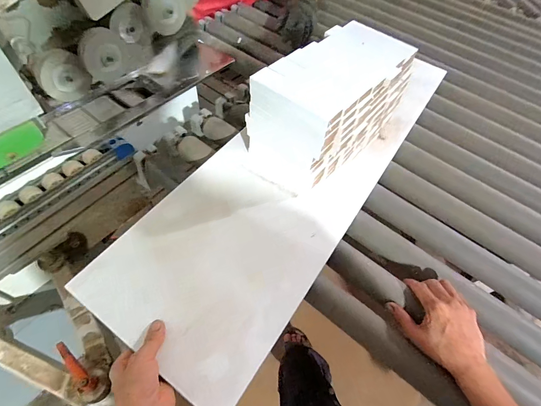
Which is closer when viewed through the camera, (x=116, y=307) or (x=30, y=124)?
(x=116, y=307)

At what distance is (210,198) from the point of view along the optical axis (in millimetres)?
574

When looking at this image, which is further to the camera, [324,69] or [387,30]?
[387,30]

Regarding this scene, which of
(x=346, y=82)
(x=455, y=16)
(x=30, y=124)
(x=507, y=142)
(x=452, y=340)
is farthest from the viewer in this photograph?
(x=455, y=16)

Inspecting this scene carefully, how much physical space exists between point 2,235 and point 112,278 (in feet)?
0.840

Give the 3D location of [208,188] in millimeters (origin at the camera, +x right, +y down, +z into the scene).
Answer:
(-117, -28, 578)

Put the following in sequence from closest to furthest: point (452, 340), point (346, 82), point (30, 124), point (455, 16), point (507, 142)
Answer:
point (452, 340) < point (346, 82) < point (30, 124) < point (507, 142) < point (455, 16)

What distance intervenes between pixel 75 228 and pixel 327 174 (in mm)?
642

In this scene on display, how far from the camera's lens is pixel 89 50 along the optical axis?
59.5 cm

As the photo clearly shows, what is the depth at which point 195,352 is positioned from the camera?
406mm

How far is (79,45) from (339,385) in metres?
1.361

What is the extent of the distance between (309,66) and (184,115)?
425 mm

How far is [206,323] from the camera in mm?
431

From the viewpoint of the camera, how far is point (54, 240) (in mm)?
638

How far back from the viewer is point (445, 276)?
0.523 metres

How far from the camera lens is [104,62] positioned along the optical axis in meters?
0.618

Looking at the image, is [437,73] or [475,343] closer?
[475,343]

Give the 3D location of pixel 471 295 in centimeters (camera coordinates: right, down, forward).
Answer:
(34.2, 15.7, 51.7)

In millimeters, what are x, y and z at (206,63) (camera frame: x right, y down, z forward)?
(-238, -522, 1135)

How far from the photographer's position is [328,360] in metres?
1.227

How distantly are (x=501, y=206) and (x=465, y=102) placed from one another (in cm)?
46.2

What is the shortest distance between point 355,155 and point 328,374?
0.517 m

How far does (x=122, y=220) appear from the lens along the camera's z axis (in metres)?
0.834
